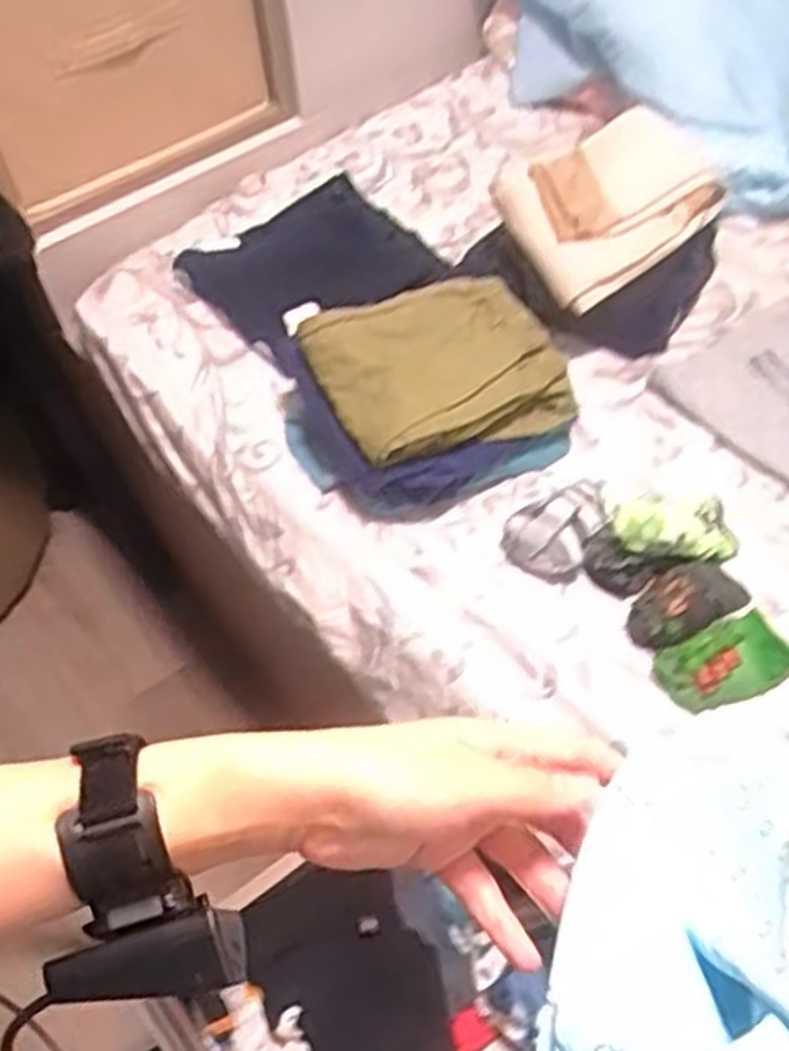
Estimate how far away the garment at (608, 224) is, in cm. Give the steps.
Edge pixels: (524, 256), (695, 141)
True span ≈ 21.8 cm
Span in the image = √((695 - 524)² + (256 - 141)²) = 206 px
Focal length ≈ 990 px
Distance = focal length × true span / span in the image = 990 × 21.8 / 206 = 104.8 cm
